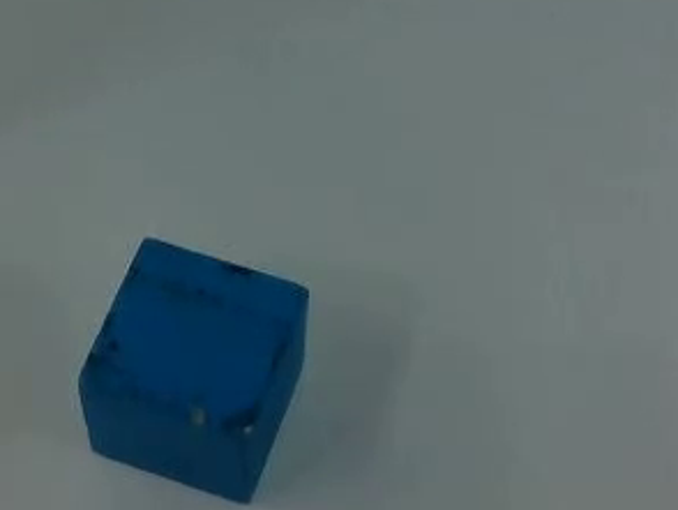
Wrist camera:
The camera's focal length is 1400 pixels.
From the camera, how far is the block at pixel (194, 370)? 0.37 m
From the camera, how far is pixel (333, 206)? 0.47 m
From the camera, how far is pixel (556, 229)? 0.47 m
